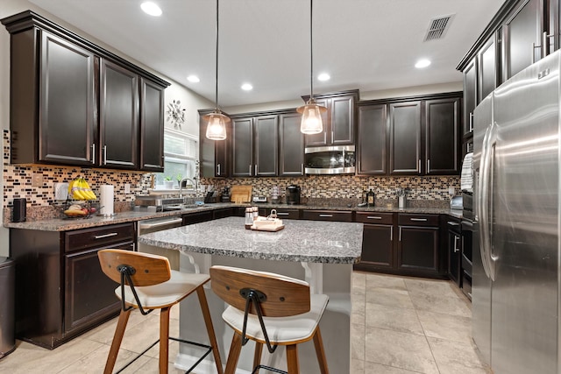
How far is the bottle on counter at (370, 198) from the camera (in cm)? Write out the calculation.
Edges: (370, 188), (370, 206)
Real size: about 28.9 cm
Size in the image = 206 - 188 = 18 px
Focal length: about 270 px
Distance = focal length * real size / size in the image = 270 * 28.9 / 18 = 433.5 cm
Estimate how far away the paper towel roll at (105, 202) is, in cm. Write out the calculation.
Edges: (106, 184), (106, 216)
Real size: about 33.6 cm
Size in the image = 216 - 184 = 32 px
Distance = focal length * real size / size in the image = 270 * 33.6 / 32 = 283.5 cm
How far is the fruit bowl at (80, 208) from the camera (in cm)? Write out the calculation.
Edges: (63, 210), (98, 208)
Real size: about 33.4 cm
Size in the image = sqrt((98 - 63)^2 + (210 - 208)^2) = 35 px
Distance = focal length * real size / size in the image = 270 * 33.4 / 35 = 257.7 cm
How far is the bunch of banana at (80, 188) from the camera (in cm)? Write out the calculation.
Edges: (68, 195), (96, 195)
Real size: about 25.9 cm
Size in the image = 96 - 68 = 28 px
Distance = focal length * real size / size in the image = 270 * 25.9 / 28 = 249.8 cm
